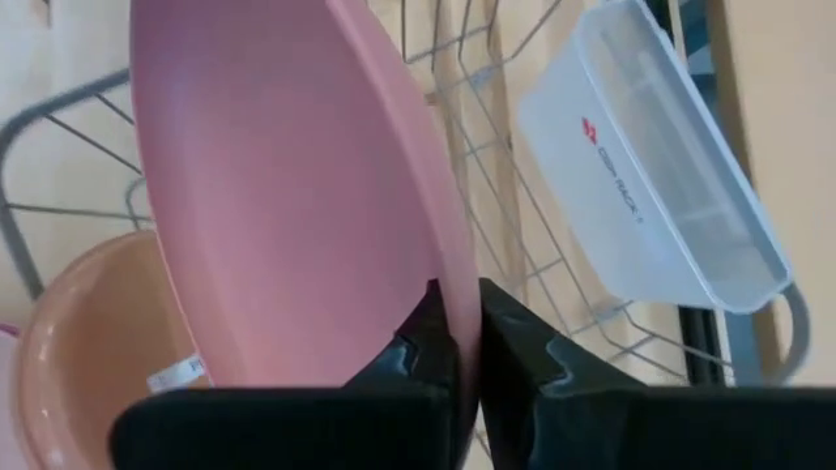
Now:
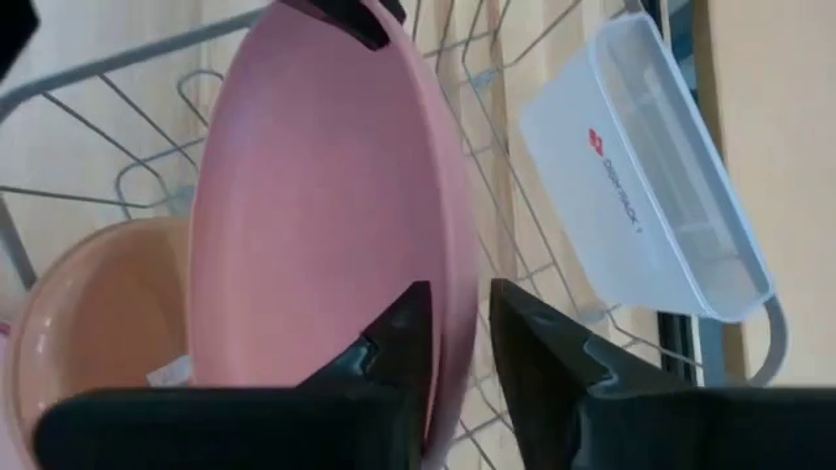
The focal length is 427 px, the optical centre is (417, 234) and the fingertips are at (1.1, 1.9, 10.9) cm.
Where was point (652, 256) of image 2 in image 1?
[655, 247]
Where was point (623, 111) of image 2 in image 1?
[616, 97]
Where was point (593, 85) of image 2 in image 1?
[581, 71]
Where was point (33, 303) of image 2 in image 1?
[38, 313]
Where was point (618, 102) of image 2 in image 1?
[610, 87]
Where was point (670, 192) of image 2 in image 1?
[674, 179]
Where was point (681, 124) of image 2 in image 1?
[683, 109]
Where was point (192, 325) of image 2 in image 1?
[191, 327]
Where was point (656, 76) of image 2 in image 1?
[652, 60]
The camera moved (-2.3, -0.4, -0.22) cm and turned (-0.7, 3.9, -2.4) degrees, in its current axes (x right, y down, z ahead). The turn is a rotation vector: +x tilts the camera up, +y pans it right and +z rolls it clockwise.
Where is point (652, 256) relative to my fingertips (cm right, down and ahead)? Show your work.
Match in image 1: (655, 247)
Lens distortion: small
With the camera's turn undone = (655, 247) rotated by (0.7, -3.9, 2.4) degrees = (618, 250)
Shift in x = 618 - 652 = -34 px
Pixels from centre = 618 - 417 = 201 px
Depth = (focal length * move right - pixels from centre * move ahead) / shift = (427 * (-2.3) - 201 * (-0.22)) / (-34) = (-982.1 - (-44.22)) / (-34) = -937.88 / (-34) = 27.6 cm
Right of the camera = (x - centre x) * depth / focal length = (652 - 417) * 27.6 / 427 = 15.2 cm
Down from the camera = (y - centre y) * depth / focal length = (256 - 234) * 27.6 / 427 = 1.4 cm
From the fingertips = (right, down, depth) - fingertips = (15.2, 1.4, 27.6) - (1.1, 1.9, 10.9) = (14.1, -0.5, 16.7) cm
Would the fingertips close on that exact spot? no
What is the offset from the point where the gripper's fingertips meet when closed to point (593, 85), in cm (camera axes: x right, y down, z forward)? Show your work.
Match in image 1: (581, 71)
Lens distortion: small
With the camera's turn undone = (581, 71) rotated by (0.7, -3.9, 2.4) degrees = (556, 75)
Shift in x = 556 - 593 = -37 px
Pixels from centre = 556 - 417 = 139 px
Depth = (focal length * move right - pixels from centre * move ahead) / shift = (427 * (-2.3) - 139 * (-0.22)) / (-37) = (-982.1 - (-30.58)) / (-37) = -951.52 / (-37) = 25.7 cm
Right of the camera = (x - centre x) * depth / focal length = (593 - 417) * 25.7 / 427 = 10.6 cm
Down from the camera = (y - centre y) * depth / focal length = (85 - 234) * 25.7 / 427 = -9.0 cm
From the fingertips = (right, down, depth) - fingertips = (10.6, -9.0, 25.7) - (1.1, 1.9, 10.9) = (9.5, -10.9, 14.8) cm
Would the fingertips close on that exact spot? no
